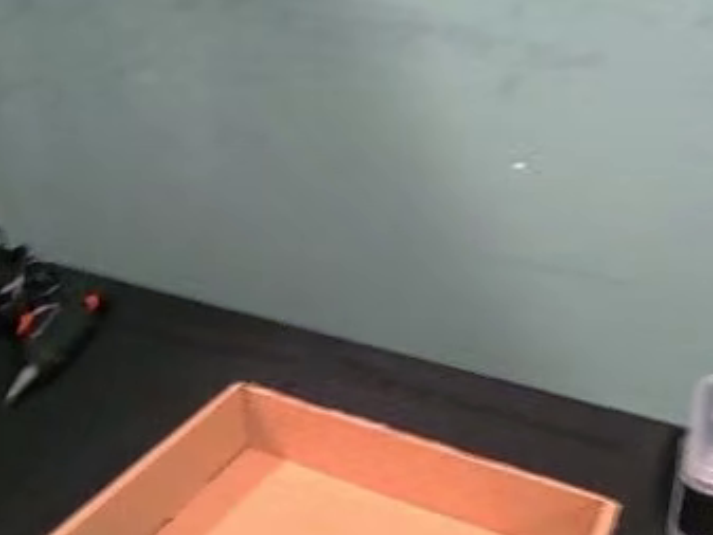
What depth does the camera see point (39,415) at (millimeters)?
474
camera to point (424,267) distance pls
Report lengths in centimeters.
83.5
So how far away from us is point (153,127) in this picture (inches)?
36.6
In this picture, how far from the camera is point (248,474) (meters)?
0.425
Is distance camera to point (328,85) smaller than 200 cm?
yes
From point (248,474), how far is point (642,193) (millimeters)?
439
